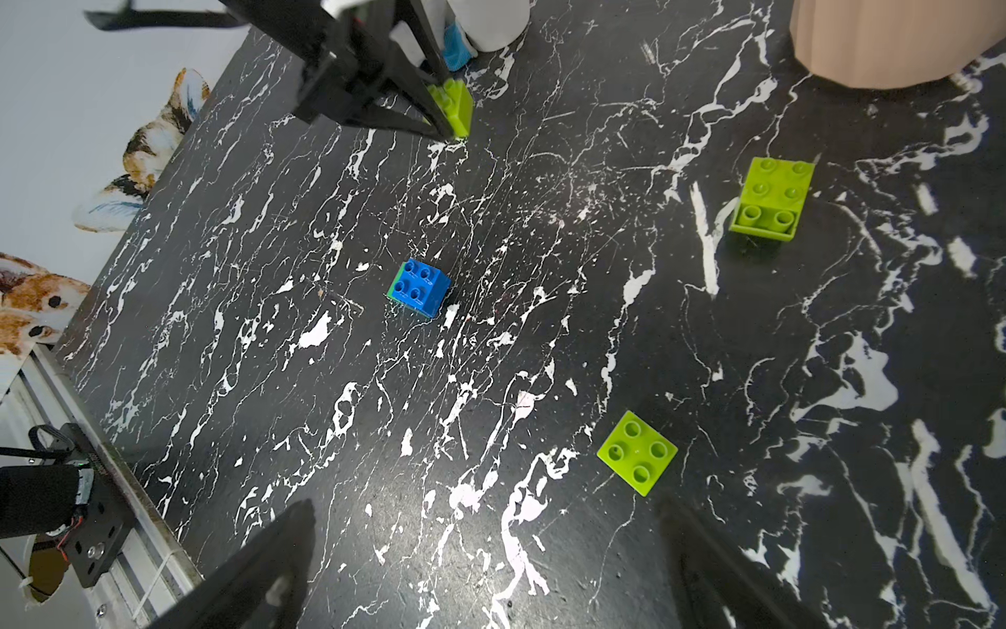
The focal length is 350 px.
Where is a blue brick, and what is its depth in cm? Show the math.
Pixel: (421, 284)
Edge pixels: (396, 275), (443, 298)
Apparent size = √((443 - 396)² + (298 - 275)²) = 52 px
True size ≈ 4.4 cm
Depth = focal length × true size / apparent size = 350 × 4.4 / 52 = 29.6 cm
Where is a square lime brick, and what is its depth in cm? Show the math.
Pixel: (637, 453)
Edge pixels: (619, 475), (654, 429)
Apparent size = √((654 - 619)² + (475 - 429)²) = 58 px
True size ≈ 3.2 cm
Depth = focal length × true size / apparent size = 350 × 3.2 / 58 = 19.3 cm
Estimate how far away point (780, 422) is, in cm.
19.8
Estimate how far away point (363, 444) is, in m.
0.291
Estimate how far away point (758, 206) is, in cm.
21.5
